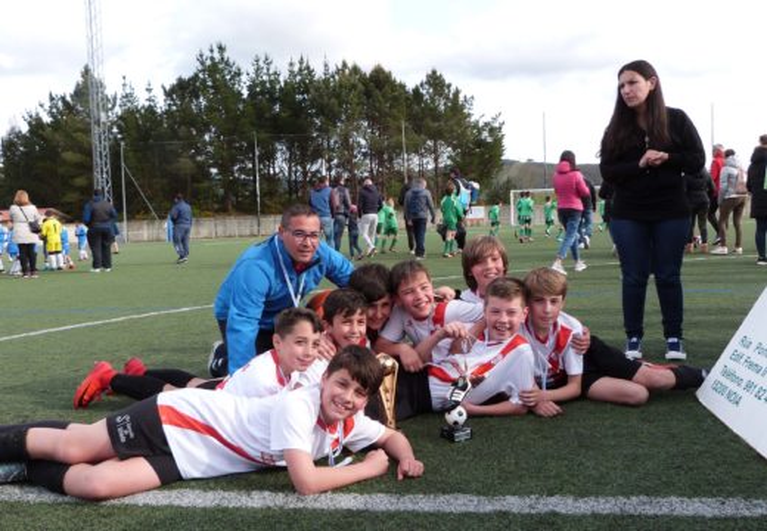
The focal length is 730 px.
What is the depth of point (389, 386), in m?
3.487
